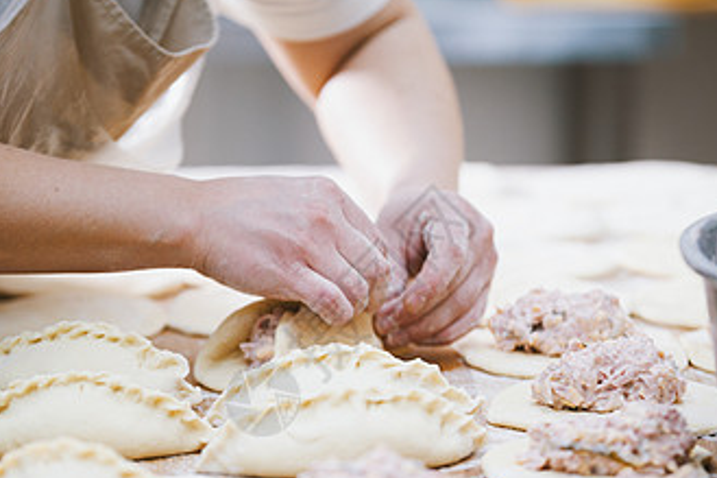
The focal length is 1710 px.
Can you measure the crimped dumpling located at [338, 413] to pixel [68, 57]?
~40.6 centimeters
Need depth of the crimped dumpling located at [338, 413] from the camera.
~97.1 centimeters
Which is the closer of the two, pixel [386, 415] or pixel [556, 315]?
pixel [386, 415]
